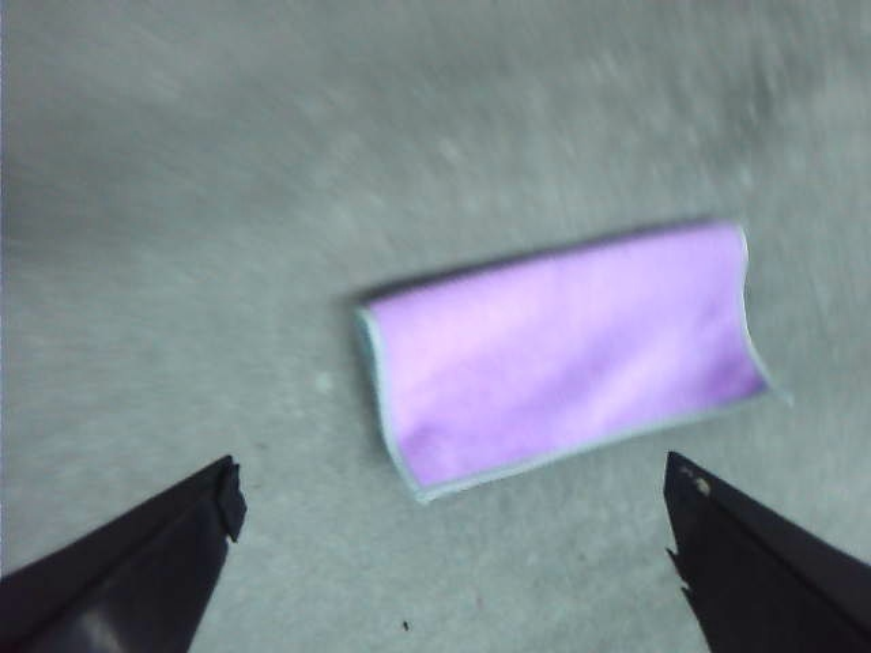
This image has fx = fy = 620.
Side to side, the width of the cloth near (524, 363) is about 0.121 m.
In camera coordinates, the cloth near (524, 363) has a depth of 0.349 m.
